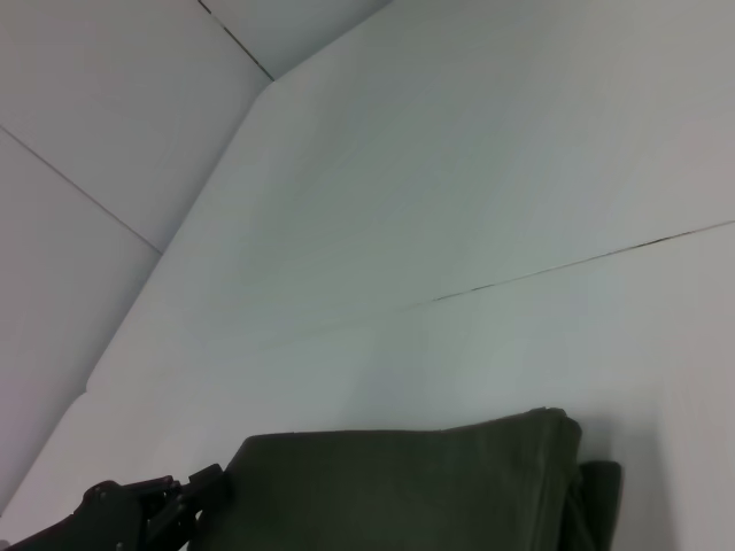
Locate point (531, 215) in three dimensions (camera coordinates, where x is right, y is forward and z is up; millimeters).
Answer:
(103, 458, 41)

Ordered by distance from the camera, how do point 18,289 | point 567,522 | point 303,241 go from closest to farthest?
point 567,522 → point 303,241 → point 18,289

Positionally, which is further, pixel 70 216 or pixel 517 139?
pixel 70 216

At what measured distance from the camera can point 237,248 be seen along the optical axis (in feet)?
2.583

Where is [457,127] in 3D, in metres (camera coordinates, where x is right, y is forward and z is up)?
(0.073, 0.608, 0.131)

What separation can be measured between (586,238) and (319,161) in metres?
0.429

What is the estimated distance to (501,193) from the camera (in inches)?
19.59

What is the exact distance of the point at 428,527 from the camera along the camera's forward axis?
0.313 metres

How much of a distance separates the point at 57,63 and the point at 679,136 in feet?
2.598

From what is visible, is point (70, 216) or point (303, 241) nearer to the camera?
point (303, 241)

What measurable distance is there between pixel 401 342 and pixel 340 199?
0.251 meters

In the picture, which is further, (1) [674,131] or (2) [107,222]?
(2) [107,222]

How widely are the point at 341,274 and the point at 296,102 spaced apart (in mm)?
481

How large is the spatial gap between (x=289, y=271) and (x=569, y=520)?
414mm

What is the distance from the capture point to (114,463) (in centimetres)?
65.2

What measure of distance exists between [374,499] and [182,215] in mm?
749

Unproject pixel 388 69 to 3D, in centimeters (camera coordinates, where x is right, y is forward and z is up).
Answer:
(1.7, 81.7, 24.4)

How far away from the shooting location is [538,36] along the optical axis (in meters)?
0.614

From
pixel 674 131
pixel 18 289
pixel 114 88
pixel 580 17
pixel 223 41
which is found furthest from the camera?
pixel 223 41

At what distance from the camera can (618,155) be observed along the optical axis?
1.431 ft

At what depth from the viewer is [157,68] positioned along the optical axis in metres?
1.015

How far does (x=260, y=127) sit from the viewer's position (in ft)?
3.375

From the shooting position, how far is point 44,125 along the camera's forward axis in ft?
2.903
